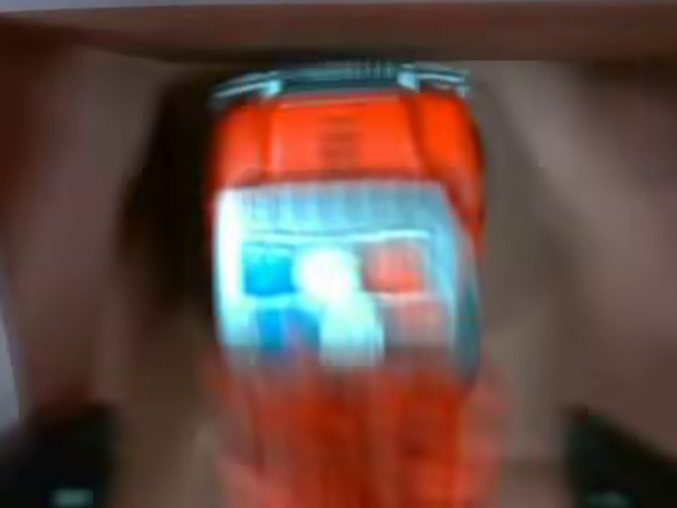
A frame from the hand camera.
> Distance of the blurred red toy car located at (344, 264) from the lens?
A) 18.8 centimetres
B) 9.5 centimetres
C) 37.4 centimetres
B) 9.5 centimetres
> How far off is the spot at (558, 356) from whoever took this picture?
A) 15.9 centimetres
B) 10.0 centimetres
A) 15.9 centimetres
> Is the spot at (175, 171) farther from the camera than the spot at (298, 299), or is it the other way around?
A) the spot at (175, 171)
B) the spot at (298, 299)
A) the spot at (175, 171)
> depth from camera for the spot at (355, 356)
A) 28.8 centimetres
B) 9.8 centimetres
C) 49.4 centimetres
D) 16.8 centimetres
B) 9.8 centimetres
> How far away from the viewer does the spot at (11, 169) sit?
A) 4.2 centimetres
B) 9.2 centimetres
B) 9.2 centimetres
